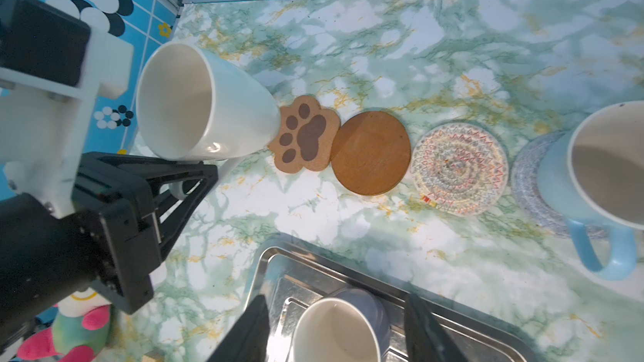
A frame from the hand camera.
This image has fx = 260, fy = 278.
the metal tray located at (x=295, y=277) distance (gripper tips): 27.9 centimeters.
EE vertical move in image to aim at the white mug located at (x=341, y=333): Down.
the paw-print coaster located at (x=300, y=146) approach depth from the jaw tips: 29.9 centimeters.
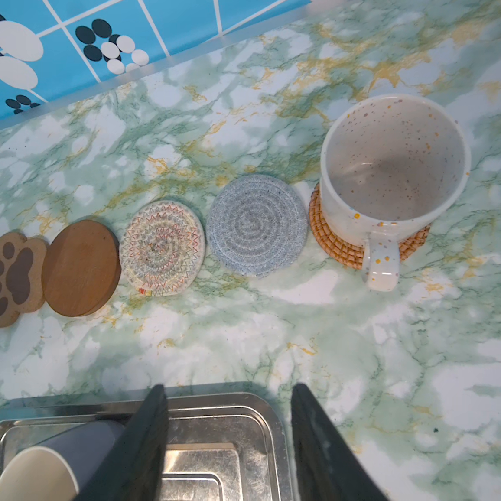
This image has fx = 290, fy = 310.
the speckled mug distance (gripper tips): 25.0 centimeters.
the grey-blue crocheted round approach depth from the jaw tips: 22.2 centimeters.
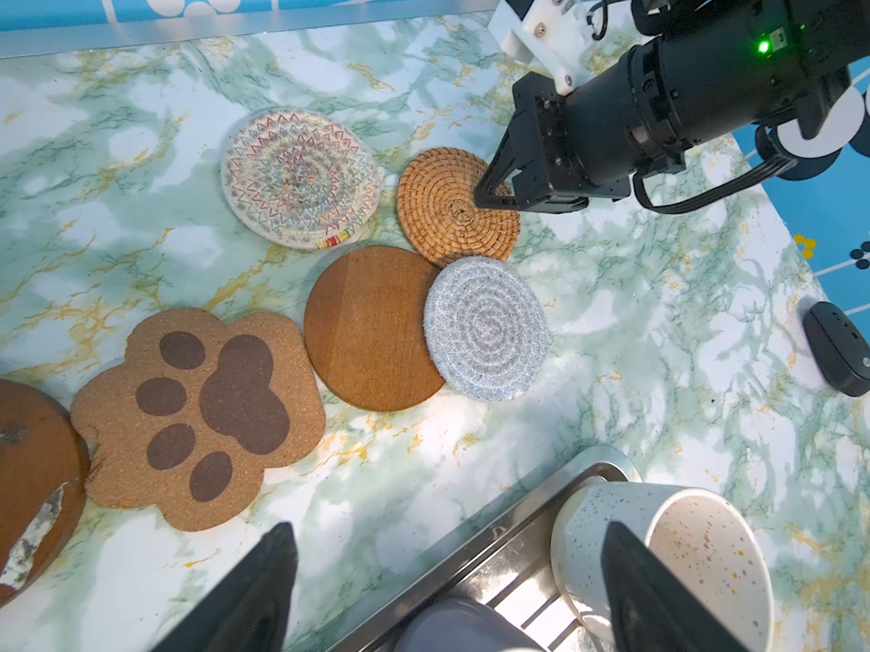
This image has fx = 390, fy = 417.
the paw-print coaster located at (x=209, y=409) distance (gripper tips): 18.9 centimeters.
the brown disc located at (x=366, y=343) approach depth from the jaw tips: 16.8 centimeters.
